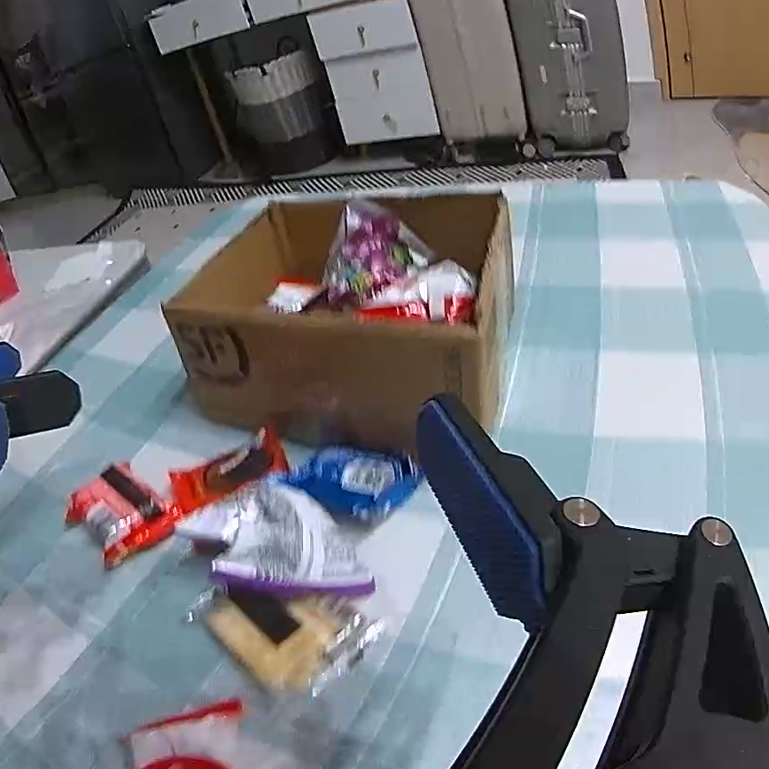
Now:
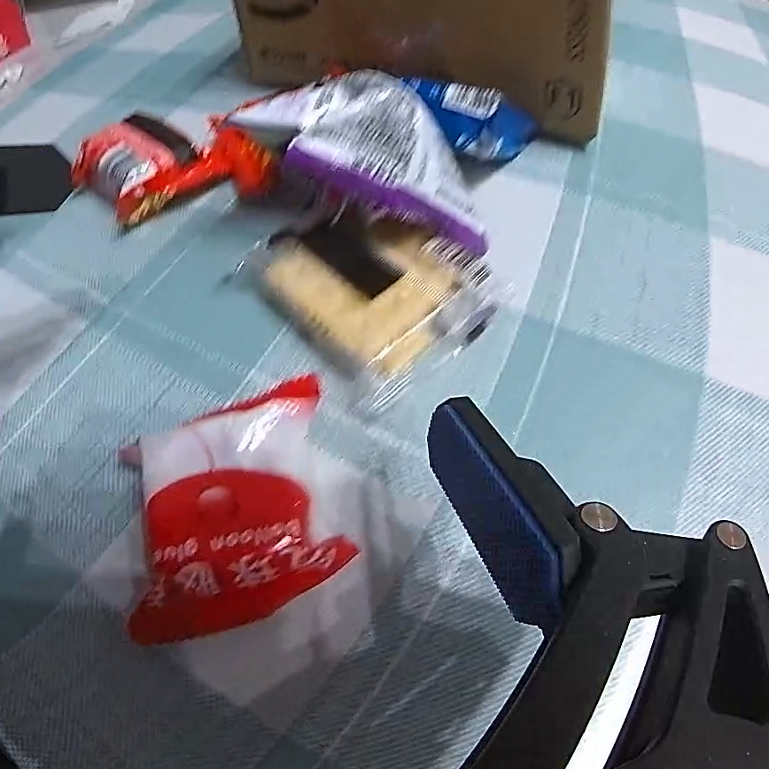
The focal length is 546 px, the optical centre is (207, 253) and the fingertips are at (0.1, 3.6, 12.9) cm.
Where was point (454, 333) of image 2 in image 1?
[339, 661]
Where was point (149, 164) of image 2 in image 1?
[124, 522]
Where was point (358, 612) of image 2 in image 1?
out of view
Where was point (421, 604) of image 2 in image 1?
out of view
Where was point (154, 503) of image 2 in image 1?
out of view
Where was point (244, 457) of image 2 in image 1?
[193, 749]
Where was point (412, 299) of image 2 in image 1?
[306, 643]
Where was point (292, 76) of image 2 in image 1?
[235, 419]
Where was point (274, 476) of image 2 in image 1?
[212, 761]
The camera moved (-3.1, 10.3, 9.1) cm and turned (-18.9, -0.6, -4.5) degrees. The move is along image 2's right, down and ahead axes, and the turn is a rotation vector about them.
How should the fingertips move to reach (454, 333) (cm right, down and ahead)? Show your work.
In image 1: (339, 661)
Lens distortion: large, but it mostly cancels out here
Without the rotation = (339, 661) rotated by (18.9, 0.6, 4.5) degrees = (302, 437)
Parallax in x = 302 − 454 = -152 px
Pixels from centre = 302 − 207 = 95 px
Depth = (focal length × move right − pixels from centre × move ahead) / parallax = (546 × (-3.1) − 95 × 9.1) / (-152) = (-1692.6 − 864.5) / (-152) = -2557.1 / (-152) = 16.8 cm
Right of the camera ≈ 8.2 cm
Down from the camera ≈ 2.7 cm
From the fingertips = (right, down, depth) − fingertips = (8.2, 2.7, 16.8) − (0.1, 3.6, 12.9) = (8.1, -0.9, 3.9) cm
Between the fingers? no
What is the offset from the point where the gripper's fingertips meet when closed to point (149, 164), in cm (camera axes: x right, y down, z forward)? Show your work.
In image 1: (124, 522)
Lens distortion: too large to triangulate
Depth ≈ 27.0 cm
Right of the camera = (x − centre x) × depth / focal length = (149 − 207) × 27.0 / 546 = -2.9 cm
Down from the camera = (y − centre y) × depth / focal length = (164 − 253) × 27.0 / 546 = -4.4 cm
From the fingertips = (right, down, depth) − fingertips = (-2.9, -4.4, 27.0) − (0.1, 3.6, 12.9) = (-3.0, -8.0, 14.1) cm
Between the fingers? no
